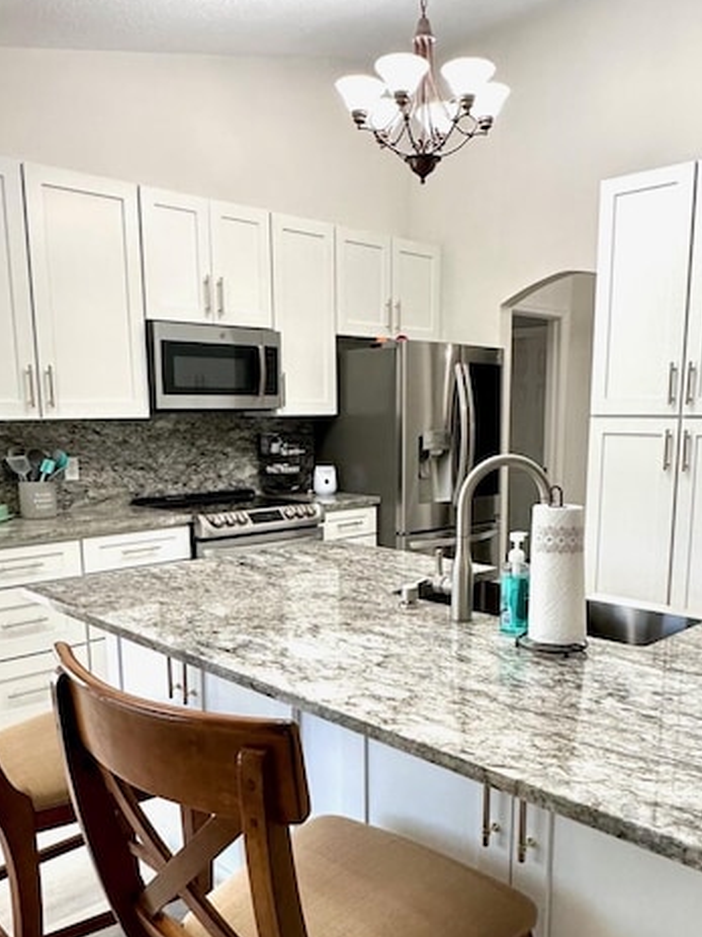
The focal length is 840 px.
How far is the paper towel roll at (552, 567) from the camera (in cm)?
158.7
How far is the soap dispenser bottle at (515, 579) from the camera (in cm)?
172.9
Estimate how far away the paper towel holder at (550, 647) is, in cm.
160.7
